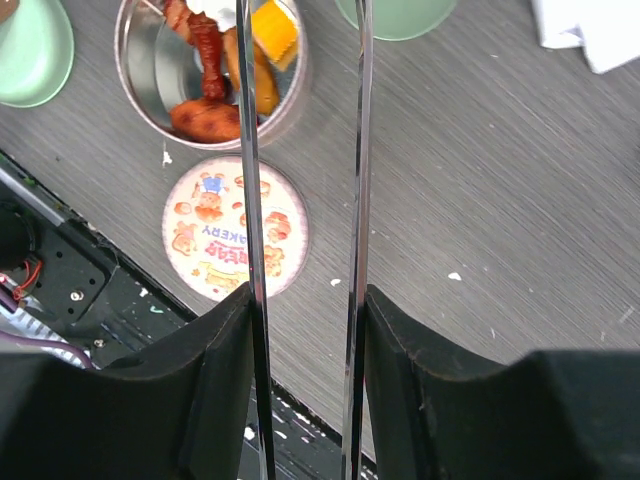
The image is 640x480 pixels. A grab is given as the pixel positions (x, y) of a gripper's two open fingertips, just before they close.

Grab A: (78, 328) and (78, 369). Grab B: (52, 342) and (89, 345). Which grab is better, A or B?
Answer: A

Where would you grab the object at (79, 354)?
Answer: [[65, 370], [71, 319]]

